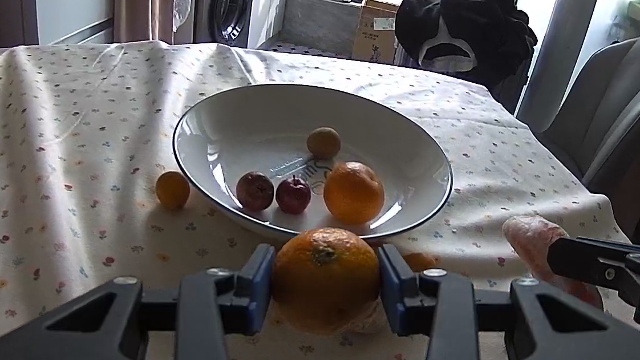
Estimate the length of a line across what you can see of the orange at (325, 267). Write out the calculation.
True span ~ 3.5 cm
Edges: (325, 228), (325, 334)
Span in pixels = 334 - 228 = 106 px
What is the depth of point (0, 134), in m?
0.306
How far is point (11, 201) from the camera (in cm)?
24.5
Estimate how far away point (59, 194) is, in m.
0.254
